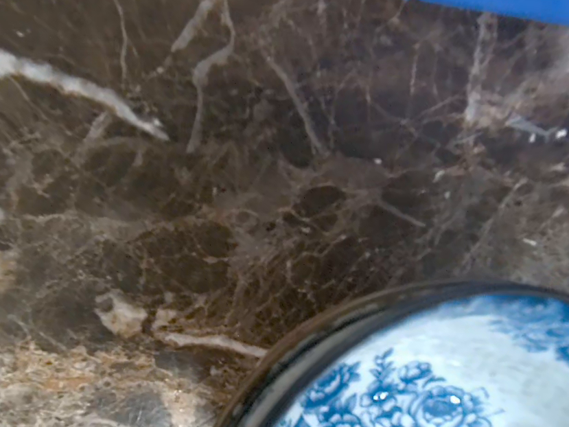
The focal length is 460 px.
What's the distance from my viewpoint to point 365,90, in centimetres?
That's 15.7 cm.
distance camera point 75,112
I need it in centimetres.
It's 14.0 cm away.
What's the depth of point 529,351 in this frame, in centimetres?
Depth: 11.9 cm.
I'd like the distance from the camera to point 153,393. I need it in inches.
I'd estimate 5.7 in.
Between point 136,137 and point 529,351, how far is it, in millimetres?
They're about 120 mm apart.
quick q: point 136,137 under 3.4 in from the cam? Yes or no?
No
